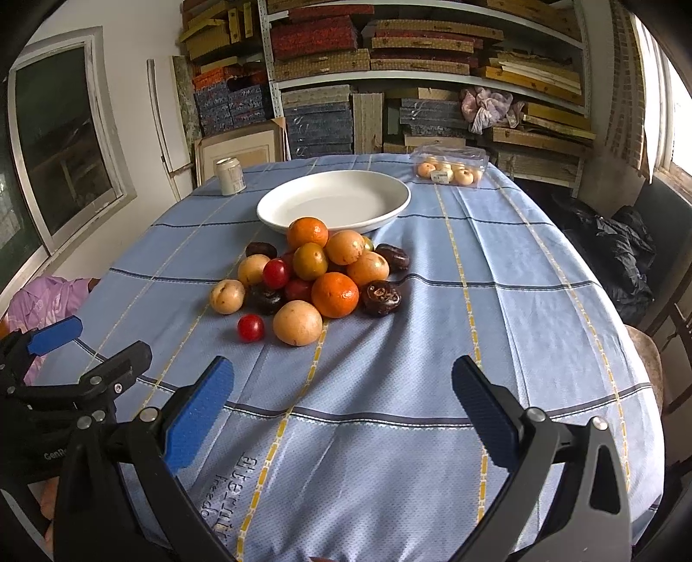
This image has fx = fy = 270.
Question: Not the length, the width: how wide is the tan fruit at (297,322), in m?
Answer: 0.045

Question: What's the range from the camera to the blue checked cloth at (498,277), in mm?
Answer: 288

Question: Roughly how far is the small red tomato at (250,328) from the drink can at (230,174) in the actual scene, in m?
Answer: 0.470

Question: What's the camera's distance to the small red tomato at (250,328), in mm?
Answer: 245

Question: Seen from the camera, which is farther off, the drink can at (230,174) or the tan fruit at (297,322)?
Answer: drink can

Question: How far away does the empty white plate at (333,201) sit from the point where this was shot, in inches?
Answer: 18.4

